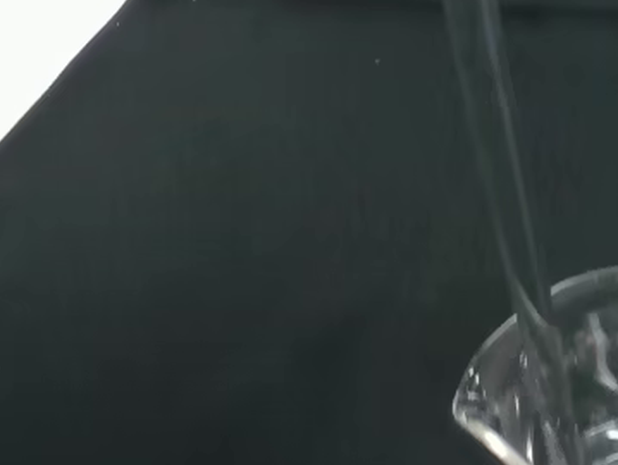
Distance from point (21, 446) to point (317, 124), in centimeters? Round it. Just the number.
19
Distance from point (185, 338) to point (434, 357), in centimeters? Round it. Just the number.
10
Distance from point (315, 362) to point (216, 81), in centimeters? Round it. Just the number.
19
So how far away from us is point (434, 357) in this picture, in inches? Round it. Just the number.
14
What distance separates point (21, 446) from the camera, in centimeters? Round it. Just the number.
40
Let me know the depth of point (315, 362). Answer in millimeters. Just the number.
382
